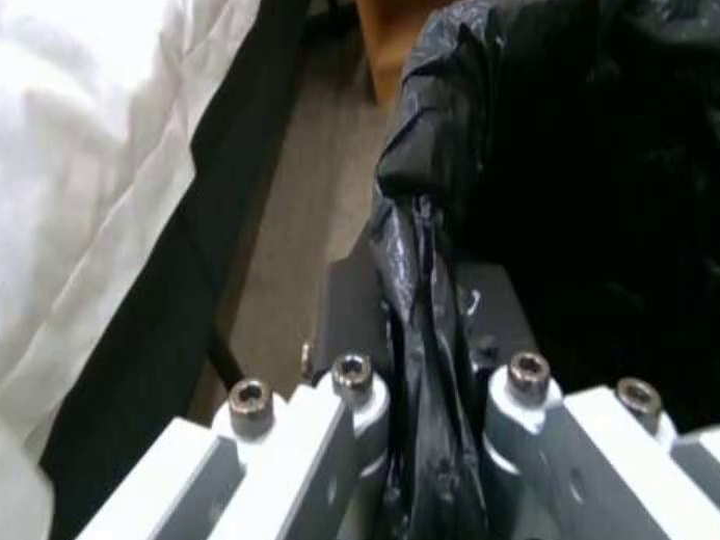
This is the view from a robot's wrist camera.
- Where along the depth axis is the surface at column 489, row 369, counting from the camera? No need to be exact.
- 10cm
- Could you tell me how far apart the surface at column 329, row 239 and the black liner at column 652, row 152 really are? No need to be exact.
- 74cm
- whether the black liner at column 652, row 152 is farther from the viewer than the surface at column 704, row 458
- Yes
